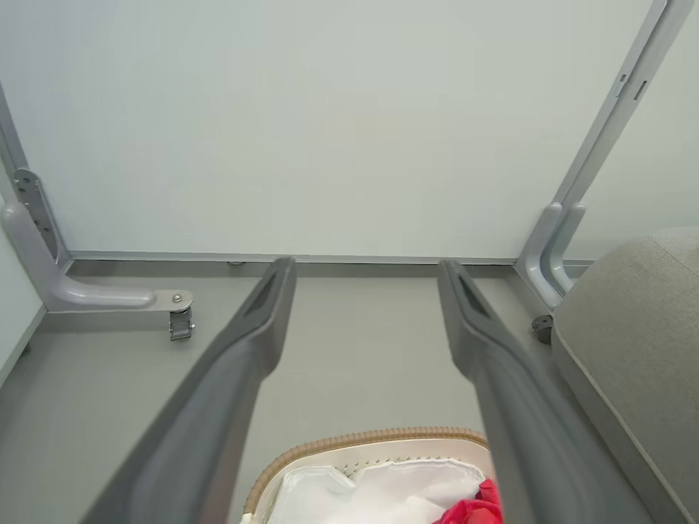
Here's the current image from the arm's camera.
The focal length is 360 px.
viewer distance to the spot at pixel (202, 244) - 0.681 m
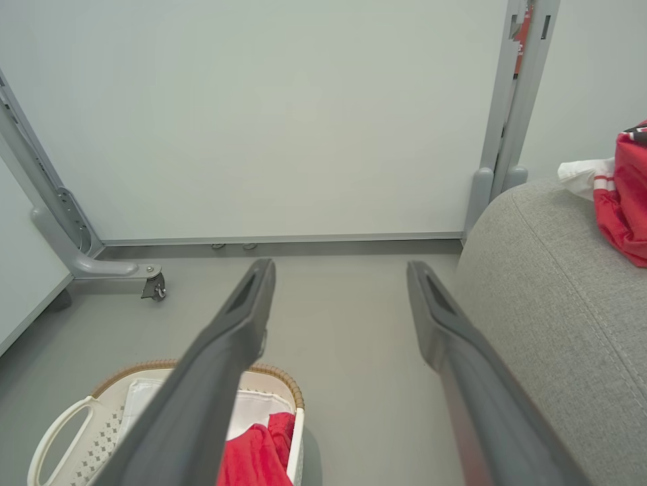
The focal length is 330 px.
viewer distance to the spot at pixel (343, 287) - 0.770 m
